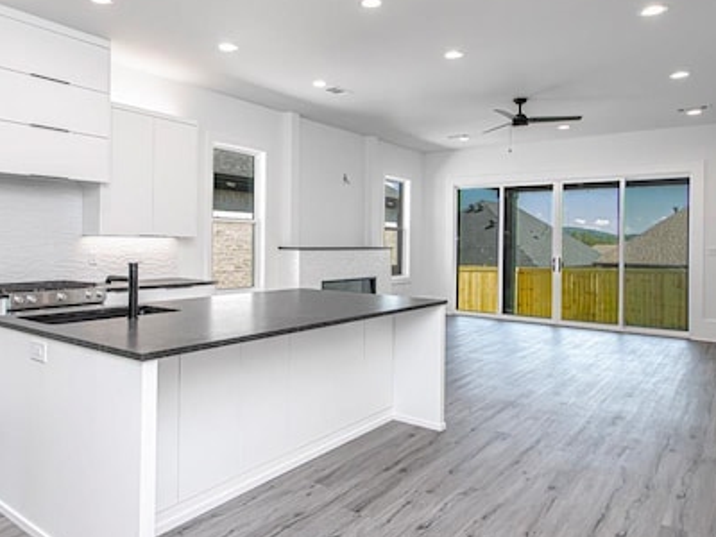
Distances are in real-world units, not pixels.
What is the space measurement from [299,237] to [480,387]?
2950mm

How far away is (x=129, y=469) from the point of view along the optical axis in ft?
6.21

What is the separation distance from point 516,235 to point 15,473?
8.13 m

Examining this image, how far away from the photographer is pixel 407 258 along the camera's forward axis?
9759 mm

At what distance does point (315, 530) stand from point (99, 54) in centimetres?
368

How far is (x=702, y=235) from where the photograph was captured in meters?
7.99

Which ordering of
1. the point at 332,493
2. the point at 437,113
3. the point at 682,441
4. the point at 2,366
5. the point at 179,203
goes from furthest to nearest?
the point at 437,113
the point at 179,203
the point at 682,441
the point at 332,493
the point at 2,366

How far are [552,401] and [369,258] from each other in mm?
3809

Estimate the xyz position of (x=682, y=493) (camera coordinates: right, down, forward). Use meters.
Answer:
(1.58, 1.10, 3.16)

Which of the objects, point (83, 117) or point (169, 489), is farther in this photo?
point (83, 117)

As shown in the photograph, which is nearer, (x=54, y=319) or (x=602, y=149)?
(x=54, y=319)

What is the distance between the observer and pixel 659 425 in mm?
4299

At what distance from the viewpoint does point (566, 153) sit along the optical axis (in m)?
8.82

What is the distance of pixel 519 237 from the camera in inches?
368

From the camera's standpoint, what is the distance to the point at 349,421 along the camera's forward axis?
3.66 metres

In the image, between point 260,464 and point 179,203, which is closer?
point 260,464

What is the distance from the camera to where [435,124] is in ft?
24.9

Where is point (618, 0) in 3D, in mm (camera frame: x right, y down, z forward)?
(1610, -1684, 3815)

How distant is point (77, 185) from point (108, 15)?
147 centimetres

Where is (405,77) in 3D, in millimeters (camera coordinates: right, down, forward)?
(422, -1776, 5430)

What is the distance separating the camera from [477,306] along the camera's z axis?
9.76 metres

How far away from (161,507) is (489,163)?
26.4 feet

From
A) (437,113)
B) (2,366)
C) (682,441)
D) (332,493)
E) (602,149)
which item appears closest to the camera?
(2,366)
